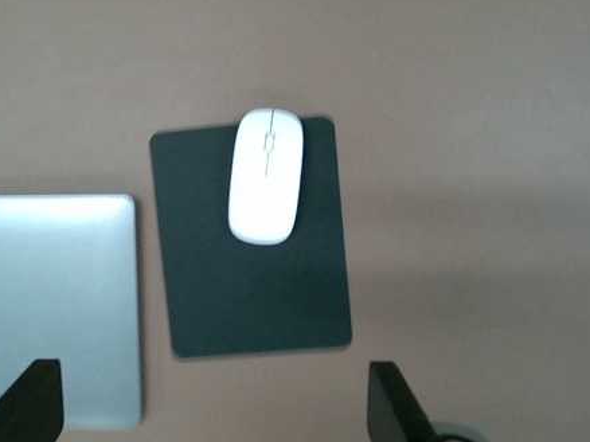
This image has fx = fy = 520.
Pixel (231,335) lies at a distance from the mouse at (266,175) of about 152 mm.
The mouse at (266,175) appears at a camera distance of 427 mm.
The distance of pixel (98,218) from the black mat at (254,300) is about 157 mm.
